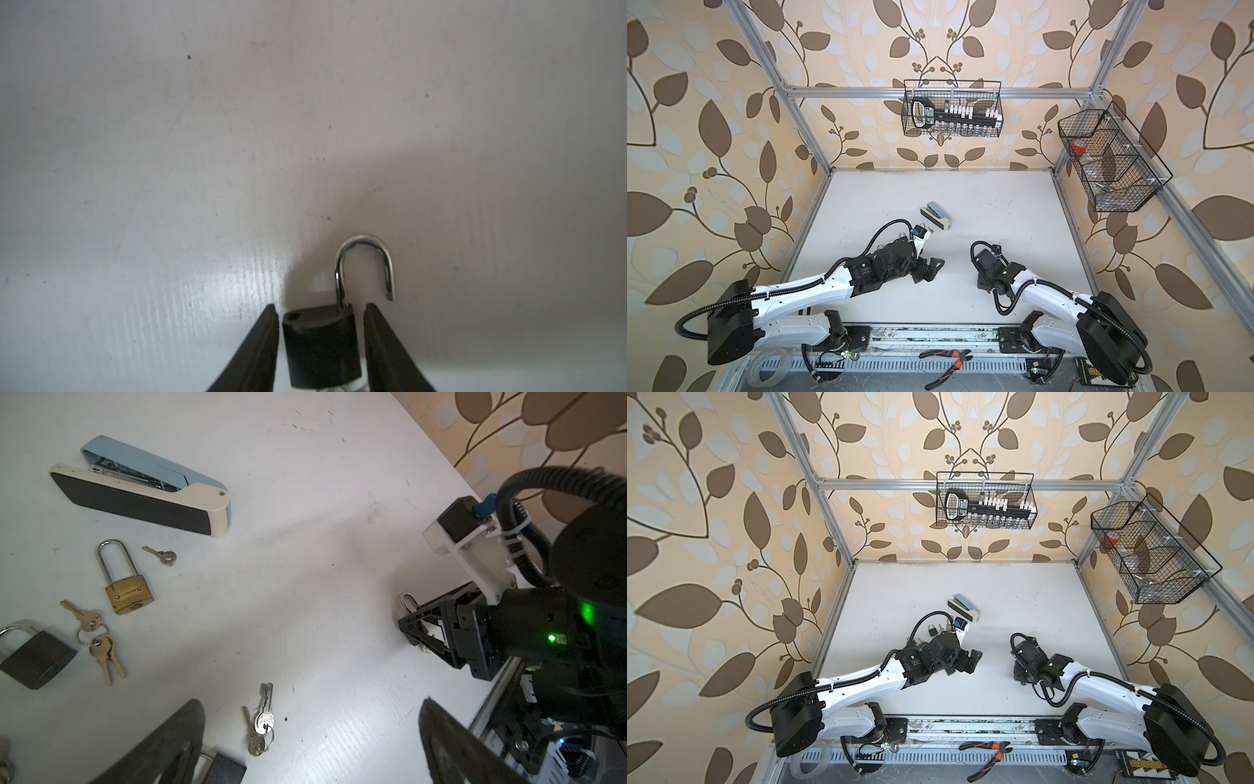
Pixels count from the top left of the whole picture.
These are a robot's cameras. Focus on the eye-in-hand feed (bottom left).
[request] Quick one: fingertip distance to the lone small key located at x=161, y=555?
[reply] roughly 22.6 centimeters
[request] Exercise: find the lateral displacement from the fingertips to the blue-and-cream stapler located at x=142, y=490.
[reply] left by 16.2 centimeters
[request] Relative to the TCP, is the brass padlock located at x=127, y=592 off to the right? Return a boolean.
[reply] false
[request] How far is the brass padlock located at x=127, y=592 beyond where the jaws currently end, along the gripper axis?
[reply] roughly 11.9 centimeters
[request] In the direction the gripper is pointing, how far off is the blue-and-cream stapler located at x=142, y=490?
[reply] roughly 16.8 centimeters
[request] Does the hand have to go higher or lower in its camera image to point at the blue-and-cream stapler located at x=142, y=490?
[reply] up
